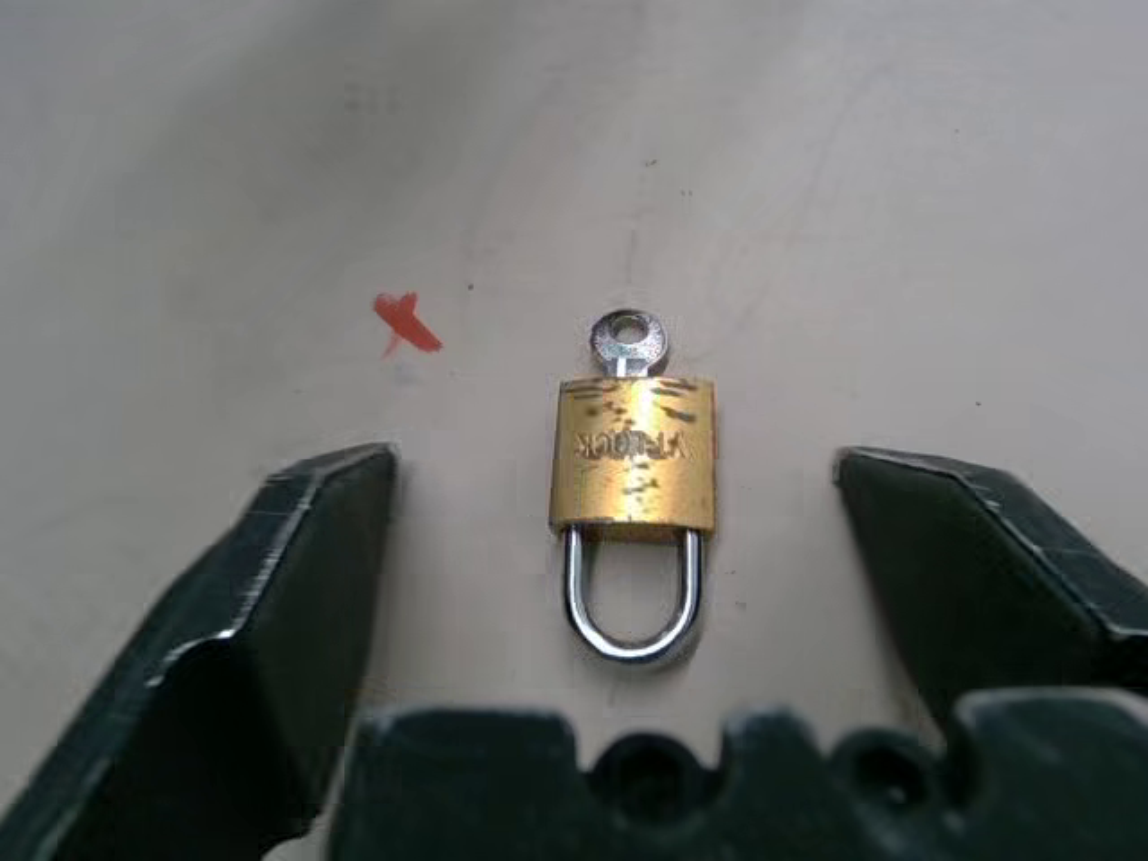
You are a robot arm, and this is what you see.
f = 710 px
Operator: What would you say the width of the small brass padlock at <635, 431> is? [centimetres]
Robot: Around 2.3 centimetres, I'd say.
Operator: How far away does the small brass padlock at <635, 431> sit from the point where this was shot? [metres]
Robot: Close to 0.101 metres.
